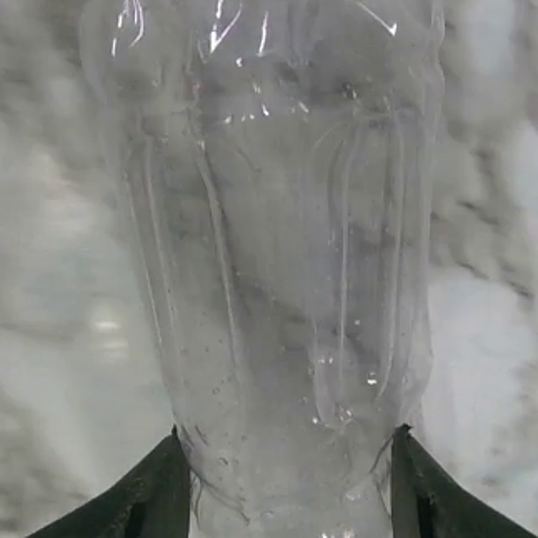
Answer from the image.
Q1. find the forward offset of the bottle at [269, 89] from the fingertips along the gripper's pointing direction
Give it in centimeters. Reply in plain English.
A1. The approach depth from the fingertips to the bottle at [269, 89] is about 6.5 cm.

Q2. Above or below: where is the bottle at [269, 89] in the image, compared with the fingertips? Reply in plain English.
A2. The bottle at [269, 89] appears above the fingertips in the image.

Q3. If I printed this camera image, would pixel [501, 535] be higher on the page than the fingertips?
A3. No.

